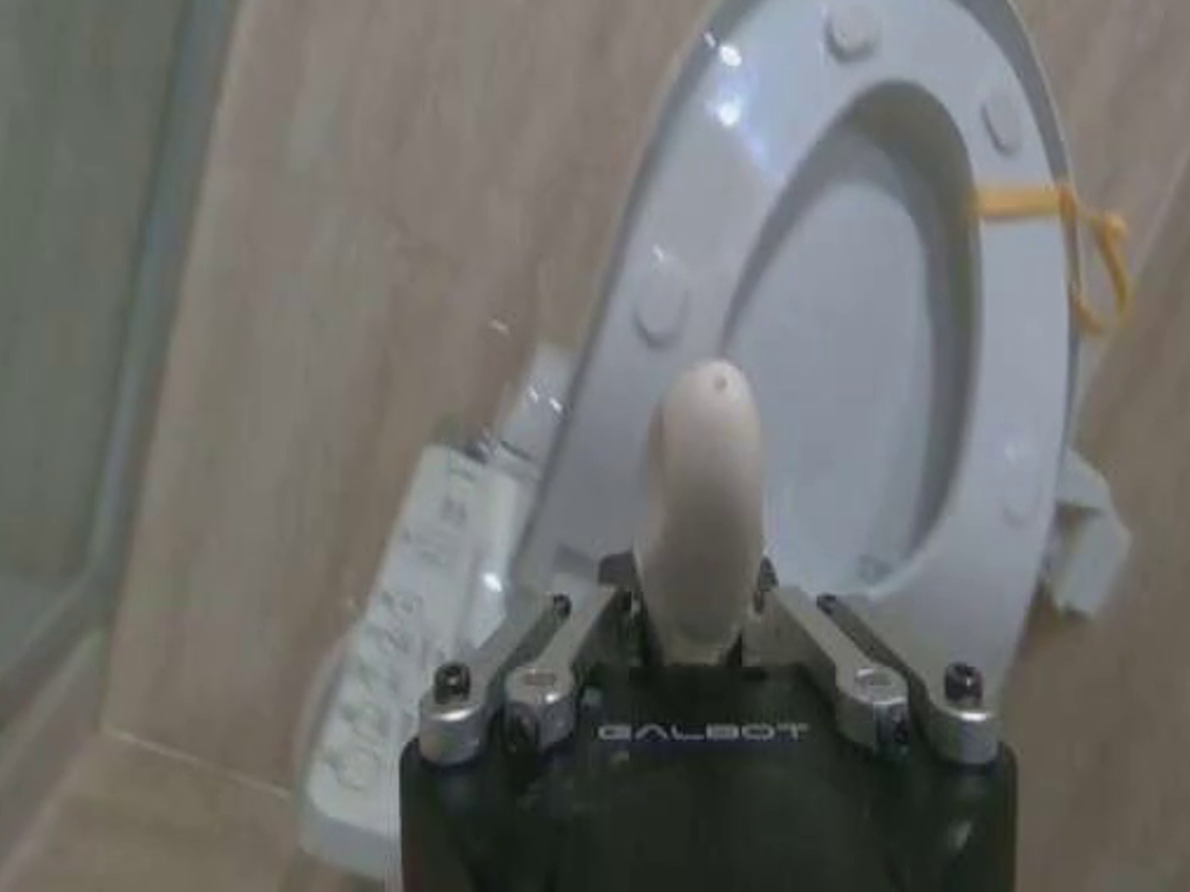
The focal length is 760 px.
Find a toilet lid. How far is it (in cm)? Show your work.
Pixel: (860, 83)
Endpoints: (625, 220), (1071, 357)
Size in the image = sqrt((1071 - 625)^2 + (357 - 220)^2) = 467 px
Actual size ≈ 34.8 cm
Distance = focal length * actual size / size in the image = 760 * 34.8 / 467 = 56.6 cm
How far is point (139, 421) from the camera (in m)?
0.80
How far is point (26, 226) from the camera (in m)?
0.69
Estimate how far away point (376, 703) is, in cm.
40.5
